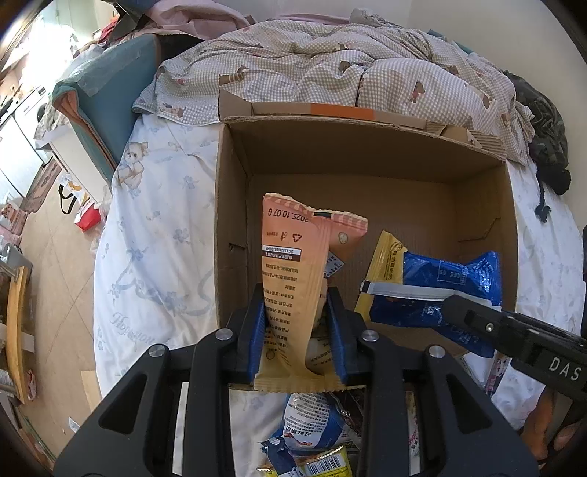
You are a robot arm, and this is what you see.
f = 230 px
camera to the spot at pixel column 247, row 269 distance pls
22.3 cm
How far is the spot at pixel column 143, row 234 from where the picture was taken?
26.1 cm
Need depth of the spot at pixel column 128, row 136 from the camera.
37.2 cm
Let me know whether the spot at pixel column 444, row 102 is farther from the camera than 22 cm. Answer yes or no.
yes
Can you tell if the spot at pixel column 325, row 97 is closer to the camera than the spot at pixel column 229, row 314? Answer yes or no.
no
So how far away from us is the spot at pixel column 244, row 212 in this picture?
21.6 cm
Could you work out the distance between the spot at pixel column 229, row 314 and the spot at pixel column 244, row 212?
10.7 cm
